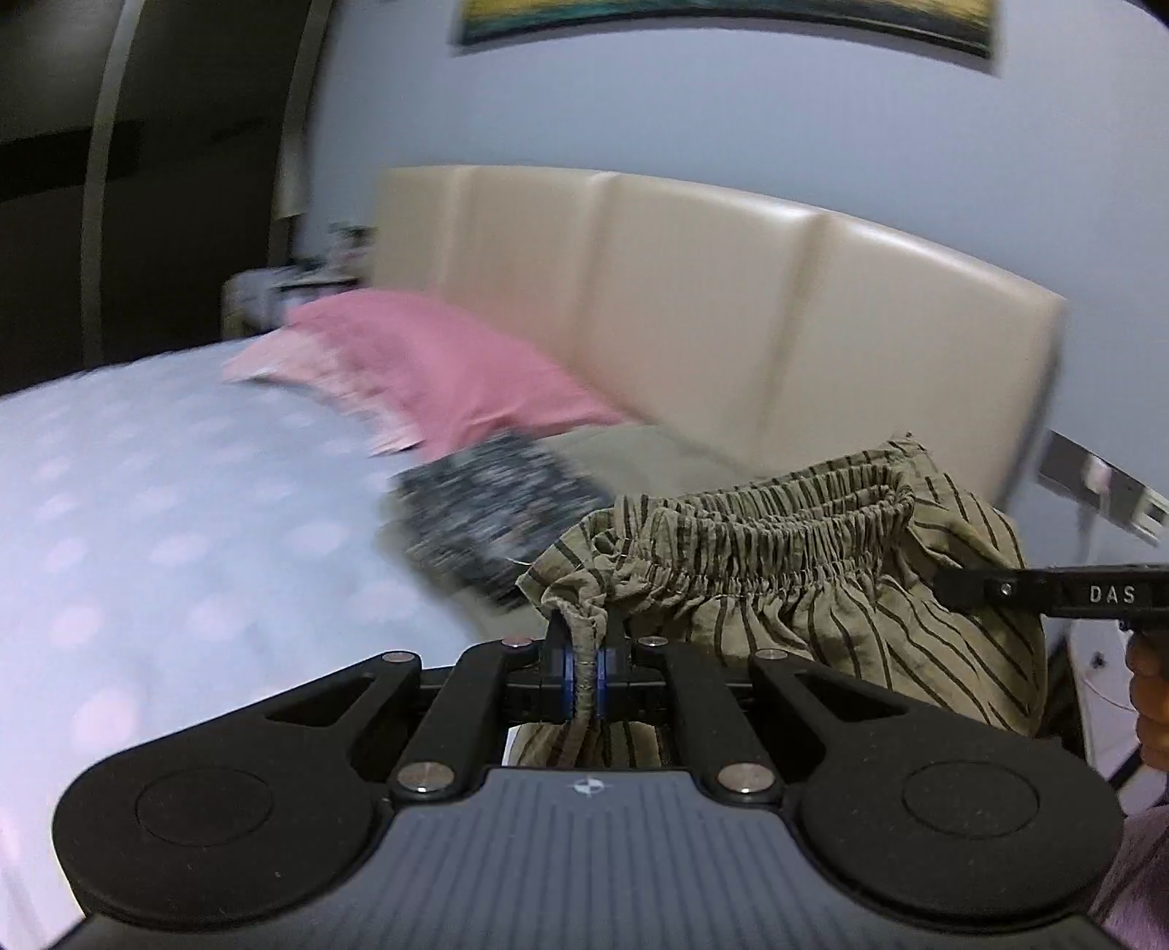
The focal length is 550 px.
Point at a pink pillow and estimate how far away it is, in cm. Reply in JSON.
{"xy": [438, 365], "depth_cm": 84.3}
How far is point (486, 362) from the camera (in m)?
0.84
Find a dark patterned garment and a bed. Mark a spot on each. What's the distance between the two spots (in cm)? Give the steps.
Dark patterned garment: pixel (489, 503), depth ≈ 53.3 cm
Bed: pixel (147, 511), depth ≈ 53.4 cm
Difference in the image plane ≈ 48.0 cm
Depth difference = 53.4 - 53.3 = 0.1 cm
Straight-line distance = √(difference in the image plane² + depth difference²) = √(48.0² + 0.1²) = 48.0 cm
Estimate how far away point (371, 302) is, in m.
1.00
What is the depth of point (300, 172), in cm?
180.0
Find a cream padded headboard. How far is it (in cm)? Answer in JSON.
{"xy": [730, 291], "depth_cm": 92.1}
